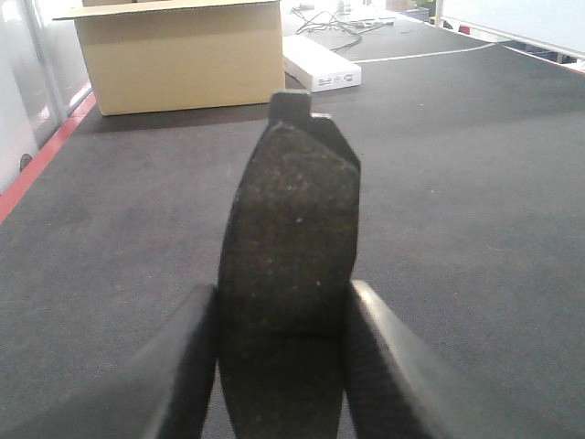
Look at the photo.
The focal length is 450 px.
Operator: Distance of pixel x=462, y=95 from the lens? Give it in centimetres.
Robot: Around 105.5 centimetres.
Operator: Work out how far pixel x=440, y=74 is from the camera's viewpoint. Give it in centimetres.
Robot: Around 122.7 centimetres.
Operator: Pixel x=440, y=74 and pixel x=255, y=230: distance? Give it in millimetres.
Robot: Around 1245 millimetres.
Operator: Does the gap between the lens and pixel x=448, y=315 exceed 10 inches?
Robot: Yep.
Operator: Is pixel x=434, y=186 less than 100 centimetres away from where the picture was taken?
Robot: Yep.
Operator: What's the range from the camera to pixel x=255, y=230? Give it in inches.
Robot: Around 4.4 inches.
